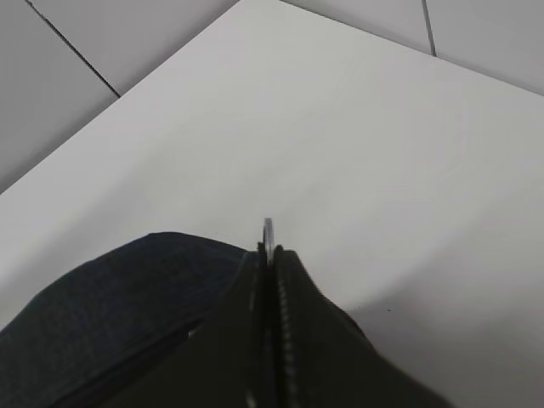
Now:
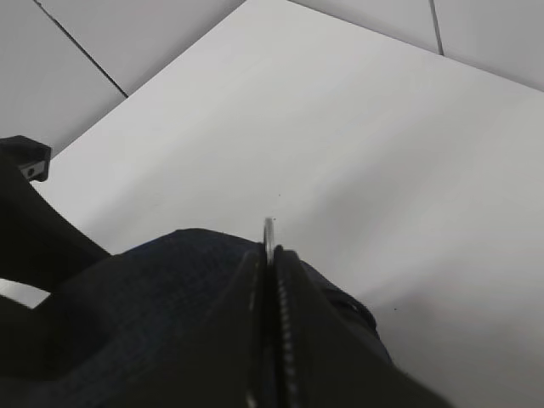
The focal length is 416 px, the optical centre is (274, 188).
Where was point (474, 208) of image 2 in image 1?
[466, 210]
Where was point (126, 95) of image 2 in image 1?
[118, 95]
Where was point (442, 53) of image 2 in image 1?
[435, 55]
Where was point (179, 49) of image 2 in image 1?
[173, 49]
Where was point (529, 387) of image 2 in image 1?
[520, 389]
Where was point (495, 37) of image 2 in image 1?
[488, 39]
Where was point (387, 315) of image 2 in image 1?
[379, 318]
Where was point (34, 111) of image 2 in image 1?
[25, 112]
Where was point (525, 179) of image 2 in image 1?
[517, 181]
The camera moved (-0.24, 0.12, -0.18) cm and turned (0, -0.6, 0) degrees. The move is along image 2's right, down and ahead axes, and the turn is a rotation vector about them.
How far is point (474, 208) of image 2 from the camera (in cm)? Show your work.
Same point in image 1: (466, 210)
Lens distortion: small
Corrected for the turn = (466, 210) rotated by (0, 0.6, 0) degrees = (471, 210)
Parallax in x = 471 - 474 = -3 px, too small to triangulate
Depth ≈ 29.8 cm
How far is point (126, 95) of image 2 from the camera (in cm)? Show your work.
Same point in image 1: (118, 95)
Lens distortion: small
Corrected for the turn = (118, 95) rotated by (0, 0.6, 0) degrees = (123, 95)
Parallax in x = 123 - 126 = -3 px, too small to triangulate
Depth ≈ 66.8 cm
